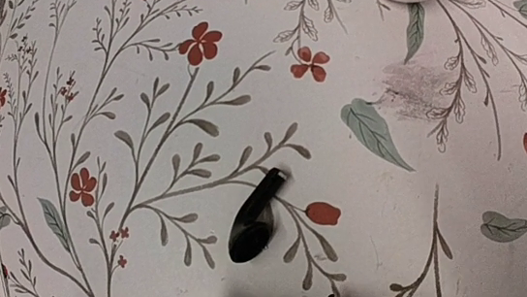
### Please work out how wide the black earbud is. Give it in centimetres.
1.2 cm.

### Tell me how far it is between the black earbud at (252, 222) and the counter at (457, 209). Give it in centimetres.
7.0 cm.

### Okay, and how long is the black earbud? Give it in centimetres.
3.3 cm.

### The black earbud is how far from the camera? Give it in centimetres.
10.7 cm.

